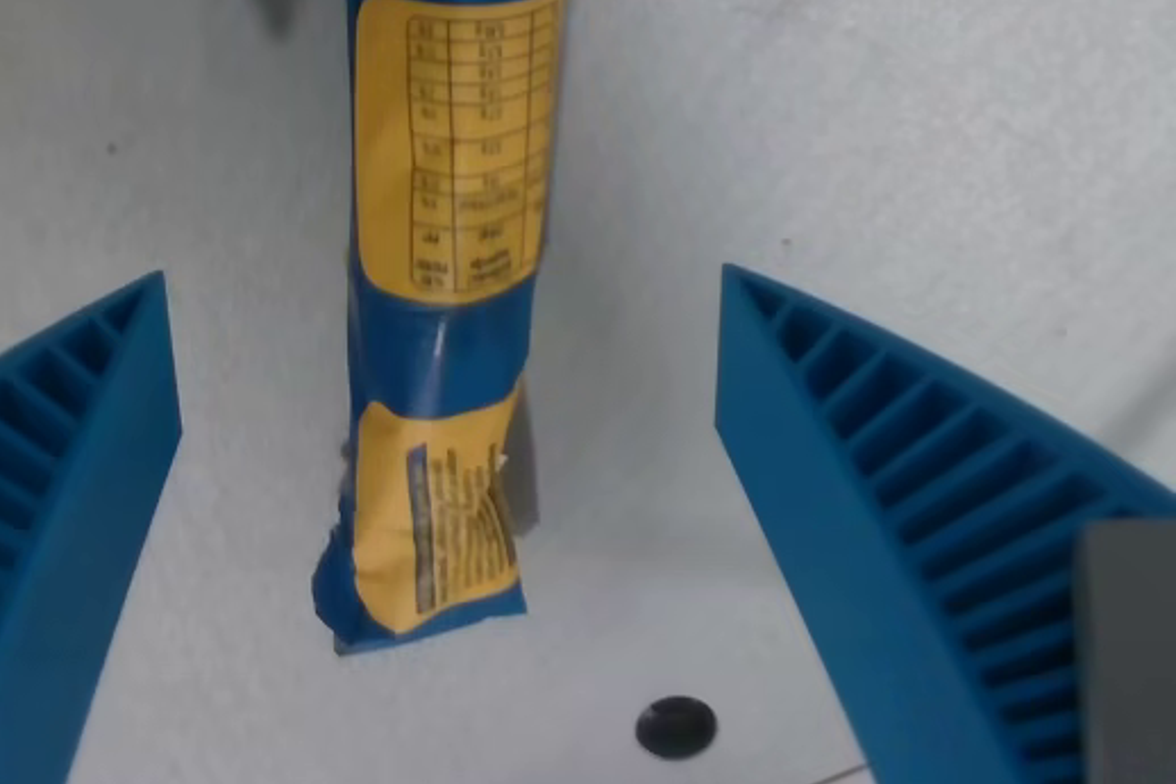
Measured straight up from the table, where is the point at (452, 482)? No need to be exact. Approximately 0.03 m
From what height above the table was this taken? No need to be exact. Approximately 0.23 m
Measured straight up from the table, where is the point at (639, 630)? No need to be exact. Approximately 0.00 m
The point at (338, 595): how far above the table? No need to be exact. Approximately 0.03 m
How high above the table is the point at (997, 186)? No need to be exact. Approximately 0.00 m
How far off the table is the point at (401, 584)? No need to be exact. Approximately 0.03 m
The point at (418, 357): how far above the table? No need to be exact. Approximately 0.03 m
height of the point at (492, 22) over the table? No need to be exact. Approximately 0.04 m
